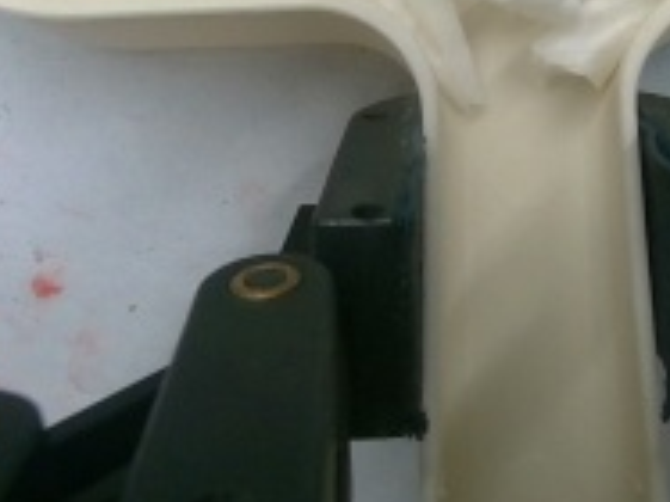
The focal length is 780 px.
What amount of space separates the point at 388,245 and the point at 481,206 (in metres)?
0.032

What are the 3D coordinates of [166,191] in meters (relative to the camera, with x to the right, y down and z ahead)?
(-0.024, -0.009, 0.122)

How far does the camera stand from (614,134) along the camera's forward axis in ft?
0.283

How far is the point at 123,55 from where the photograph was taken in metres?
0.126

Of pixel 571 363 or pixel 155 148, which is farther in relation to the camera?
pixel 155 148

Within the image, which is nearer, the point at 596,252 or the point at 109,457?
the point at 109,457

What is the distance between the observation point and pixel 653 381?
0.079m

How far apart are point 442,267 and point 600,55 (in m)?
0.032

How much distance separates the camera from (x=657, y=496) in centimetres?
7.9

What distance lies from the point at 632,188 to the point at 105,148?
8.0 cm

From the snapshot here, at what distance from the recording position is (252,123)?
0.393 feet

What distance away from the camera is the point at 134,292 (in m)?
0.121

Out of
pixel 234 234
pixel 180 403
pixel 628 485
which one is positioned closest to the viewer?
pixel 180 403

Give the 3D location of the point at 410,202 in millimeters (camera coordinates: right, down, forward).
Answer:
(7, -4, 71)

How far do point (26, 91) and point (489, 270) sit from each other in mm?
79

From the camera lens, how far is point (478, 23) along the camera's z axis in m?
0.098

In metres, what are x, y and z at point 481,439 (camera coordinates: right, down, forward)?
(0.017, 0.022, 0.091)

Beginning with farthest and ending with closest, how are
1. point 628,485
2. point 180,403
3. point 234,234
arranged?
1. point 234,234
2. point 628,485
3. point 180,403

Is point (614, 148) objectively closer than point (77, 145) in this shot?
Yes

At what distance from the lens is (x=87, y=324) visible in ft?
0.403

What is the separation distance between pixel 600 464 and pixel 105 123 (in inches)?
3.43

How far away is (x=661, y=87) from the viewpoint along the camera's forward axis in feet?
0.334

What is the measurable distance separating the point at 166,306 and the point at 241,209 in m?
0.018
